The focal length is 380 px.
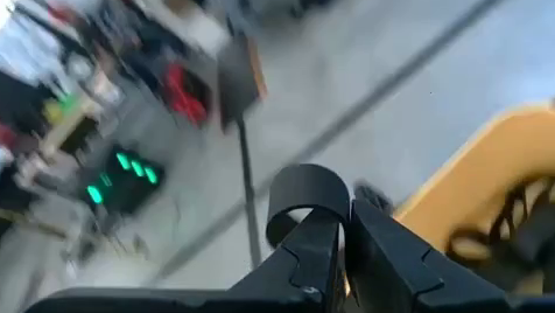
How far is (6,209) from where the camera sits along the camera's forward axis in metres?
3.125

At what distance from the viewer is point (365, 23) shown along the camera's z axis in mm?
2165

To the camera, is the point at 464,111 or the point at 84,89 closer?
the point at 464,111

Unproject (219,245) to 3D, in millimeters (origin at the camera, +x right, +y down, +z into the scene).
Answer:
(-313, 490, 2099)

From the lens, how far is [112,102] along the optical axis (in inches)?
115.66

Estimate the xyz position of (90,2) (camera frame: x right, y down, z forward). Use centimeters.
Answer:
(-137.0, -112.6, 285.4)

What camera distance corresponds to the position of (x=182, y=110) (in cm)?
304.6

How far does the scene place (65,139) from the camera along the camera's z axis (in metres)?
2.983

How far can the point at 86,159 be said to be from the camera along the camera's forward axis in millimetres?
3126

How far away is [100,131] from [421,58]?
98.15 inches

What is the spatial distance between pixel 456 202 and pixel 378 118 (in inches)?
57.91

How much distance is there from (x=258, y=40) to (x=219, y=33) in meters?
0.353

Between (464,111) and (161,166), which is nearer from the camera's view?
(464,111)

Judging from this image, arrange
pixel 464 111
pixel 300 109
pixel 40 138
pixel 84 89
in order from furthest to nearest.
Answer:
pixel 40 138 → pixel 84 89 → pixel 300 109 → pixel 464 111

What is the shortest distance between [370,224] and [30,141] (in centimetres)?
358.7

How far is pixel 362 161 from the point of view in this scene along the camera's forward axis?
5.386 feet

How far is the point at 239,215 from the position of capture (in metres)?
2.106

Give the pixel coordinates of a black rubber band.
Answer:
(308,192)
